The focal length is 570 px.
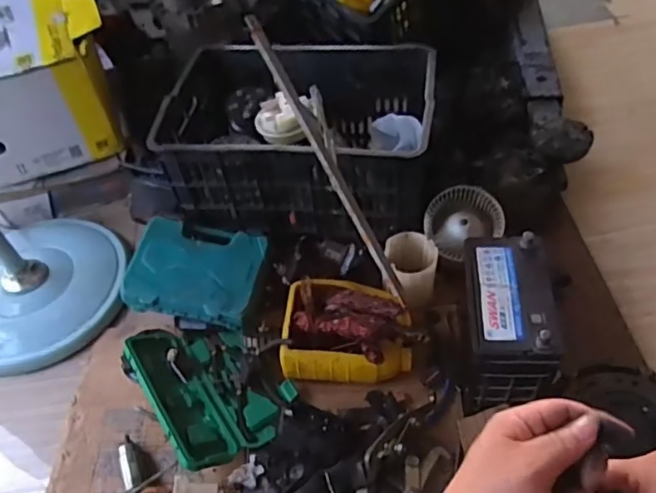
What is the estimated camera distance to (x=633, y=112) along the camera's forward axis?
4.818ft

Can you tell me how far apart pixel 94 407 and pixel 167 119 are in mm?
555

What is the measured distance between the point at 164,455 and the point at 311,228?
1.641 feet

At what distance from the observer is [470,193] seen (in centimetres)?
108.1

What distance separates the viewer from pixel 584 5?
1.89 metres

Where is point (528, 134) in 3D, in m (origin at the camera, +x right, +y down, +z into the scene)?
(0.423, -0.225, 1.231)

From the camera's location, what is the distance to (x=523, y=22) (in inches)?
60.75

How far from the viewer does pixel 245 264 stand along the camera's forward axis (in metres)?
1.07

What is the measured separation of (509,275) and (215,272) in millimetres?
524

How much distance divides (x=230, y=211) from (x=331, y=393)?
0.42 meters

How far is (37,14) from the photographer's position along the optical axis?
4.264 ft

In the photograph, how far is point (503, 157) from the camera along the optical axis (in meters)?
1.19

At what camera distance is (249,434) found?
91.7 cm

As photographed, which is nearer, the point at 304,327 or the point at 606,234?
the point at 304,327

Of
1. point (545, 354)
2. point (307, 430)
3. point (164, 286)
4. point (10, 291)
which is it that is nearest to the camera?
point (545, 354)

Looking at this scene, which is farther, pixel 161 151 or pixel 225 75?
pixel 225 75

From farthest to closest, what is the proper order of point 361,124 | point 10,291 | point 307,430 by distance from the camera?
point 361,124, point 10,291, point 307,430

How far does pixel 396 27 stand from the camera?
4.772 ft

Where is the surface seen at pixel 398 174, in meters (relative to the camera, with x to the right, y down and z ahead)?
(0.125, -0.118, 1.022)

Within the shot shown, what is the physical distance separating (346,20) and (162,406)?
988mm

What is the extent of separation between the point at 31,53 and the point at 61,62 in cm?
5.3

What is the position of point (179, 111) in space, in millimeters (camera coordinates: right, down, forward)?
(-288, -252, 1180)

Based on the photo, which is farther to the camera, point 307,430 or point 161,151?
point 161,151
